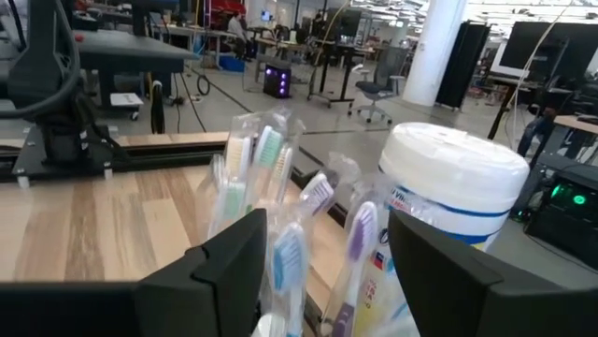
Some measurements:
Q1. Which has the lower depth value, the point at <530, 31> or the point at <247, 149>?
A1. The point at <247, 149>.

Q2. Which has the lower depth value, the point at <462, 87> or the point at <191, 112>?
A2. The point at <191, 112>.

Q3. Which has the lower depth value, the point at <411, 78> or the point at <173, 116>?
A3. The point at <173, 116>.

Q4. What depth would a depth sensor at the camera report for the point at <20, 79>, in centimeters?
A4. Approx. 40 cm.

